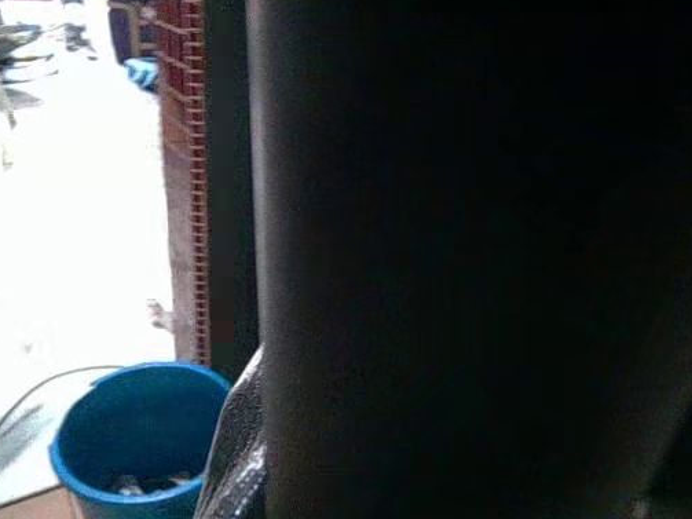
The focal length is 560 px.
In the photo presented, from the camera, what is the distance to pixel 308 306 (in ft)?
0.211

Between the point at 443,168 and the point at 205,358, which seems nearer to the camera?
the point at 443,168

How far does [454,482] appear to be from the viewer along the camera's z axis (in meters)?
0.068

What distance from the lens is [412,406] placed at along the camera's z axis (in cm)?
6.4

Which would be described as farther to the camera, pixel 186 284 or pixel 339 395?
pixel 186 284

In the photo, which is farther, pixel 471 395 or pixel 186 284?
pixel 186 284

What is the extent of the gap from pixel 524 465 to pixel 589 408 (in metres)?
0.010

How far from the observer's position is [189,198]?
3.075 feet

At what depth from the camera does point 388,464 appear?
0.225ft

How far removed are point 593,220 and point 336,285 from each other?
2.6 centimetres

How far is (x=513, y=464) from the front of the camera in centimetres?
6.6

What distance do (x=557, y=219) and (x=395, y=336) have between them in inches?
0.81

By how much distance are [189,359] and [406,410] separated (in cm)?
111.1

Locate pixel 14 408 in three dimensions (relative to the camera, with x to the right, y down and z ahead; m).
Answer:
(-0.689, 0.308, 1.141)

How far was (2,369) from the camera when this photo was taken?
1230 millimetres

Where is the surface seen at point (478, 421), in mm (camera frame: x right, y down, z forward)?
(15, 18, 64)

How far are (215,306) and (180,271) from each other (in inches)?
4.23

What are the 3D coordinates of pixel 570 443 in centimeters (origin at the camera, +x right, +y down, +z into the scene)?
(2.5, 2.1, 6.4)

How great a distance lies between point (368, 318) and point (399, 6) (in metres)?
0.031

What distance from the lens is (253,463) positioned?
7.7 centimetres

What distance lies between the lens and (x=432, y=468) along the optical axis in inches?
2.66
